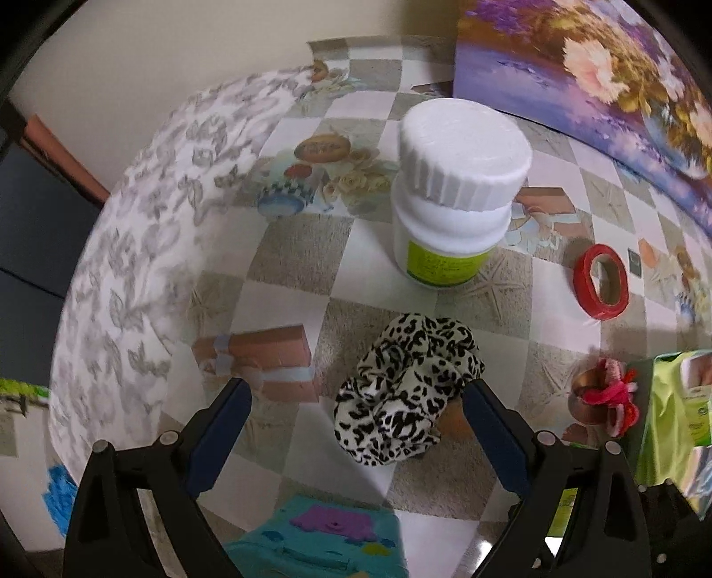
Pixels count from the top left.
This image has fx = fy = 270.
Would you say point x=430, y=413 or point x=449, y=434 is farther from the camera?
a. point x=449, y=434
b. point x=430, y=413
a
Would you say point x=584, y=303 or point x=164, y=311 is farther from the camera?
a. point x=584, y=303
b. point x=164, y=311
b
Would you say point x=338, y=122 or point x=382, y=222 is farther from the camera?
a. point x=338, y=122
b. point x=382, y=222
a
If I drew a straight line from point x=430, y=413 to point x=164, y=311, how long would it be?
a. 0.118 m
b. 0.218 m
c. 0.064 m
b
Between point x=539, y=273 and point x=584, y=303, what's the distance?
a. 0.023 m
b. 0.042 m
b
